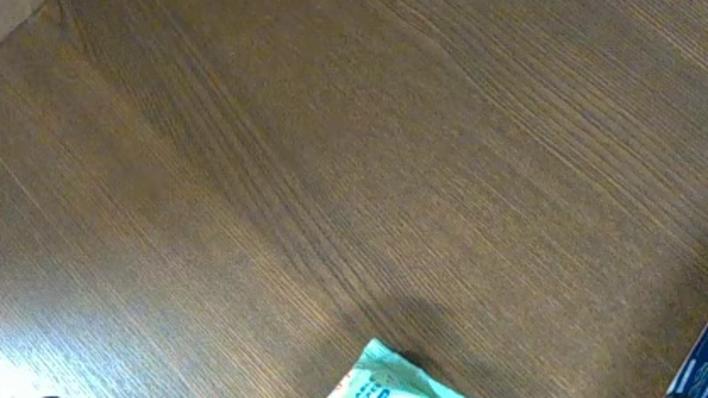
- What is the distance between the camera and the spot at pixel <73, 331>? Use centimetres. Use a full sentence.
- The distance from the camera to the spot at pixel <73, 331> comes out to 37.3 cm.
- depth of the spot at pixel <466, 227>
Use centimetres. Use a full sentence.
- The distance from the camera to the spot at pixel <466, 227> is 34.7 cm.
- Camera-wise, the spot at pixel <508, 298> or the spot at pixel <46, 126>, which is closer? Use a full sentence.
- Out of the spot at pixel <508, 298> and the spot at pixel <46, 126>, closest to the camera is the spot at pixel <508, 298>.
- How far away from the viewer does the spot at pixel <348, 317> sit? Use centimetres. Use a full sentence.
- From the lens, the spot at pixel <348, 317> is about 34.4 cm away.
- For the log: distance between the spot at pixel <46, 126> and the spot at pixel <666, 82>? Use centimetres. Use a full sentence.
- The Euclidean distance from the spot at pixel <46, 126> to the spot at pixel <666, 82> measures 43.5 cm.
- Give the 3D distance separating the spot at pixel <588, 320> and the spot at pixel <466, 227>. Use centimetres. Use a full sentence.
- A string stretched from the spot at pixel <588, 320> to the spot at pixel <466, 227> would measure 9.3 cm.
